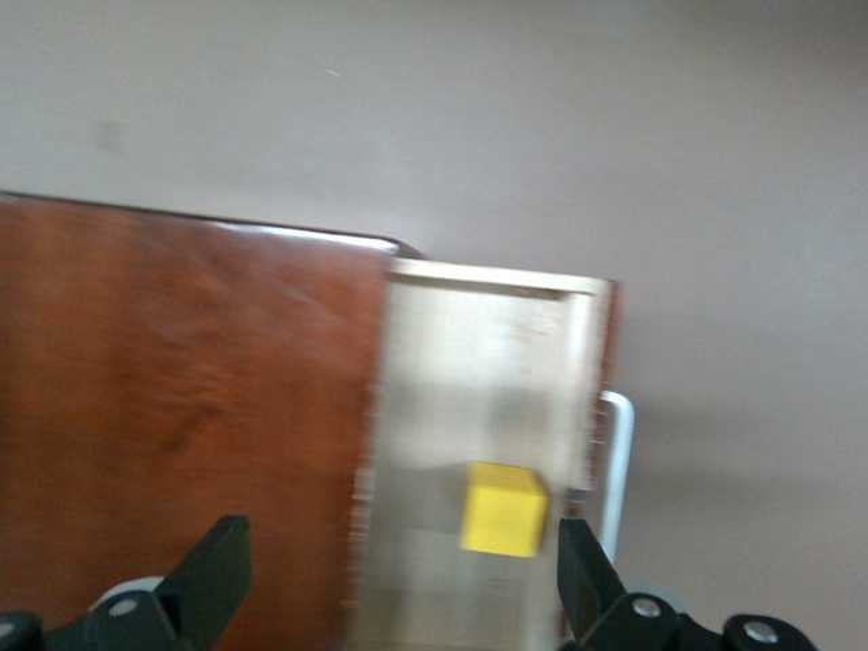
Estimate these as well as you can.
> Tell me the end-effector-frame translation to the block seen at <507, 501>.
5.9 centimeters right, 7.4 centimeters down and 19.7 centimeters forward
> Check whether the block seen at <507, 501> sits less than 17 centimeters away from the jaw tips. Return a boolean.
false
